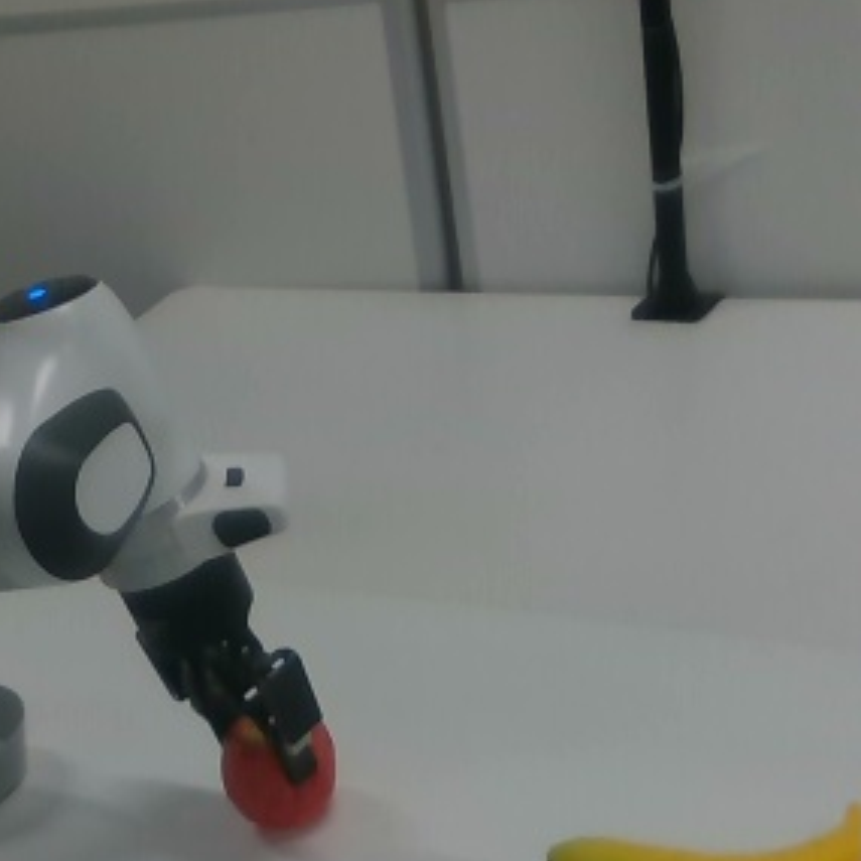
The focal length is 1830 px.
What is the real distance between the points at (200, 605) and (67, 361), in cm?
18.0
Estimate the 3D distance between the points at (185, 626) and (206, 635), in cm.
1.4
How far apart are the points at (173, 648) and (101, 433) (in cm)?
18.3
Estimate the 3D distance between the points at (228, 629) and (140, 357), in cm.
17.7
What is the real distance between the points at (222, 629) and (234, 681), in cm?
4.4
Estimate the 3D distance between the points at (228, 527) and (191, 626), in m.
0.071
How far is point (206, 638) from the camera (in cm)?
110.5
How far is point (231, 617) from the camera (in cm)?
110.6
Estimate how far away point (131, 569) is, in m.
1.068
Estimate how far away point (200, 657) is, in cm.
114.8
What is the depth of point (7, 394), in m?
0.970
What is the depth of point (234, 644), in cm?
111.3
